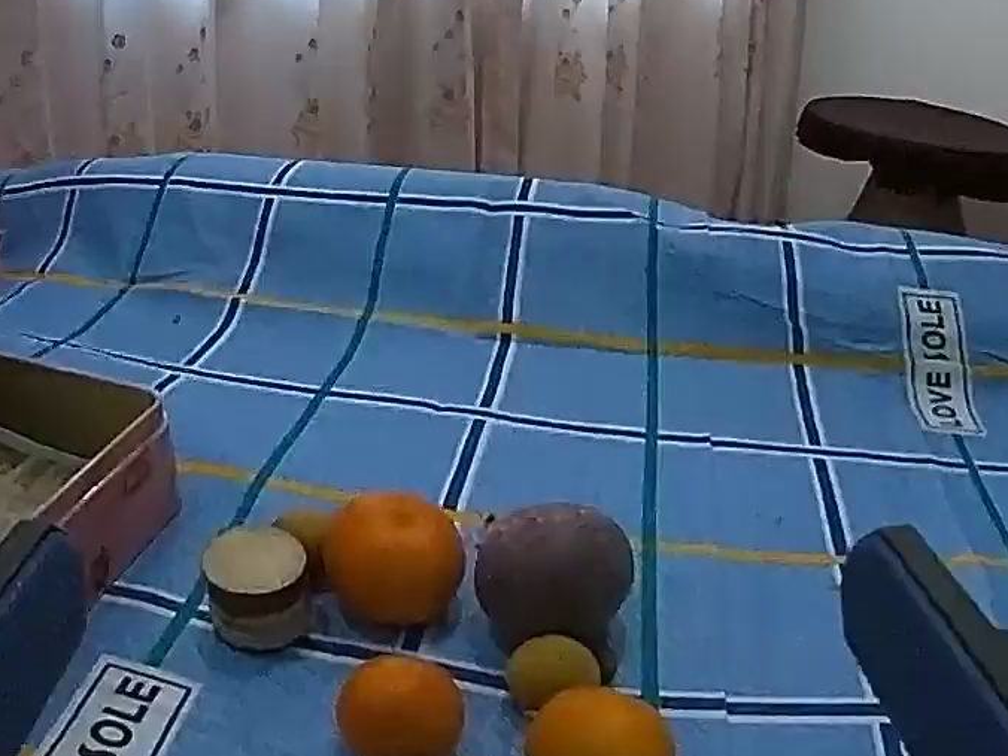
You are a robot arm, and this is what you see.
Numbering them 1 and 2 from the left in this photo, which gets number 1, the purple fruit located at column 553, row 568 or the largest orange located at column 395, row 555?

the largest orange

Which side of the purple fruit located at column 553, row 568, left or right in the camera view, faces away from the largest orange located at column 395, row 555?

right

